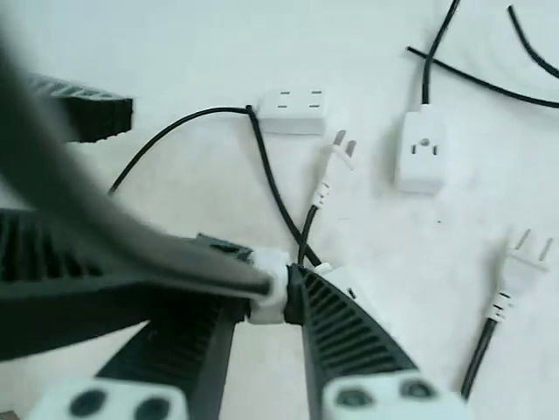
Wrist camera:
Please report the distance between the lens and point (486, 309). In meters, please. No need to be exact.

around 0.21 m

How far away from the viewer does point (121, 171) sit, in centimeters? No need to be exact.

around 28 cm

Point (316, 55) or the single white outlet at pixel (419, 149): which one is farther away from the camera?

point (316, 55)

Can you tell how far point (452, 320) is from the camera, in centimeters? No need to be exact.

around 21 cm

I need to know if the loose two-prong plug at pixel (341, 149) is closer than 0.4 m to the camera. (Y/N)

Y

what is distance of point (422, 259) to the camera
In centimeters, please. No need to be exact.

around 23 cm

